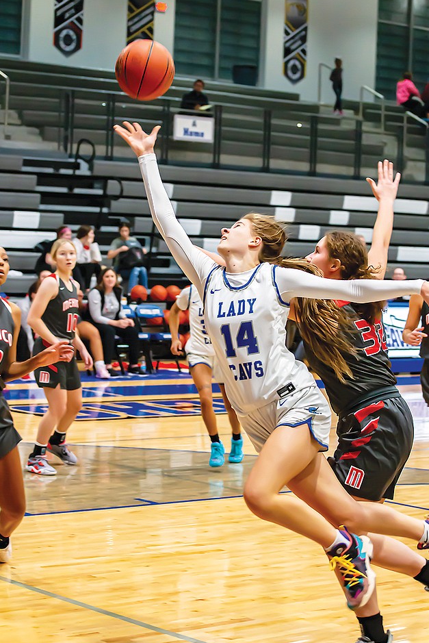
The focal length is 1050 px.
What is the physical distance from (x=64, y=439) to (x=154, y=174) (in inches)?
178

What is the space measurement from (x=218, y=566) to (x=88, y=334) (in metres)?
8.59

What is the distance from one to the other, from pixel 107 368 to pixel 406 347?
4288 mm

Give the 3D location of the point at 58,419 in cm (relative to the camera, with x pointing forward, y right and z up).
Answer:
(776, -115, -72)

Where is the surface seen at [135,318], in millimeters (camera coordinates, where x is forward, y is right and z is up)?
(14442, -1077, 46)

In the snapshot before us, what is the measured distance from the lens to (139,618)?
14.3 ft

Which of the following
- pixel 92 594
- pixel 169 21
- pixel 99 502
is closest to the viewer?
pixel 92 594

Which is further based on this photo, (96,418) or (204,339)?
(96,418)

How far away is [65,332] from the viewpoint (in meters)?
7.88

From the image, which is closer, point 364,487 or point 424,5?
point 364,487

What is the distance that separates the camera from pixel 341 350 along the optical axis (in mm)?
4075

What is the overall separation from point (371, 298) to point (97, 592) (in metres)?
1.99

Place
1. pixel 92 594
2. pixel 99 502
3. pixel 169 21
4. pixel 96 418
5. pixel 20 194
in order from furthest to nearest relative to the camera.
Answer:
1. pixel 169 21
2. pixel 20 194
3. pixel 96 418
4. pixel 99 502
5. pixel 92 594

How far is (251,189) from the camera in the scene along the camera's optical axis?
18258 mm

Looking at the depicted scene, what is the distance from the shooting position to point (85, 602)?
15.0 feet

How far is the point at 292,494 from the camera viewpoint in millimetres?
7045

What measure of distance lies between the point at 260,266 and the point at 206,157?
14.2 metres

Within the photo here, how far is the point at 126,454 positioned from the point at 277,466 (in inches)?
200

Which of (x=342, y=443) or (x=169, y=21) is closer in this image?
(x=342, y=443)

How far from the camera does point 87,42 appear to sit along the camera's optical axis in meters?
20.6

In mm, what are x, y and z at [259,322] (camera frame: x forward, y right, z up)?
(3764, 161, -5)

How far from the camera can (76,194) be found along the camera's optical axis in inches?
656

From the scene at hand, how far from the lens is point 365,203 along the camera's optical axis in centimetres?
1928
